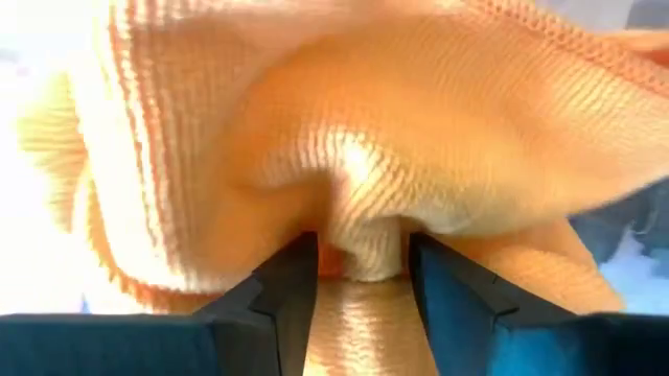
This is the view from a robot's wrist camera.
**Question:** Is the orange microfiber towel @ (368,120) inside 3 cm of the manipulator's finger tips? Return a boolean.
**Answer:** False

